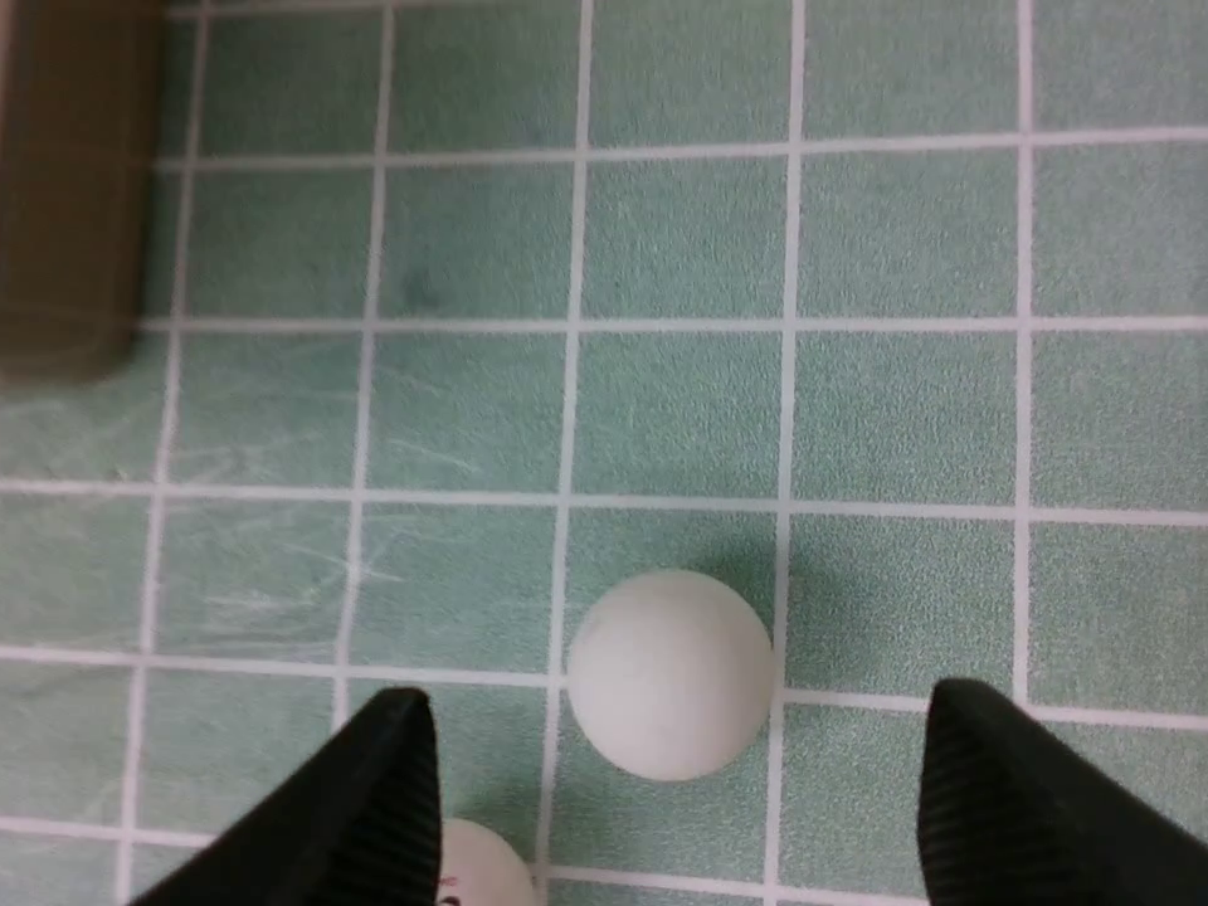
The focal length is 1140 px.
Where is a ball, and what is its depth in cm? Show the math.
Location: (671, 656)
Opposite edges: (625, 768), (718, 582)
Span in the image = sqrt((718 - 625)^2 + (768 - 582)^2) = 208 px
True span ≈ 3.9 cm
Distance = focal length * true span / span in the image = 1140 * 3.9 / 208 = 21.4 cm
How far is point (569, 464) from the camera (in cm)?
25.0
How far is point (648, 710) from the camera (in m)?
0.206
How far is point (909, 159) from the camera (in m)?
0.245
